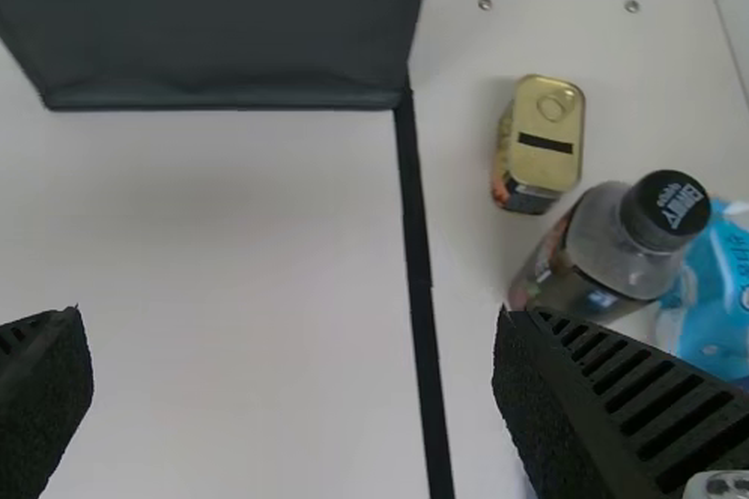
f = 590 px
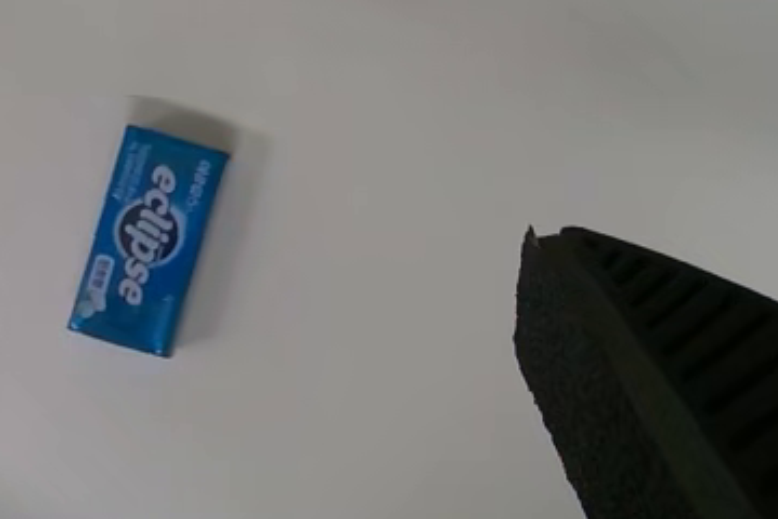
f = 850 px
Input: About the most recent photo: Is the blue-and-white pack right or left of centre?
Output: left
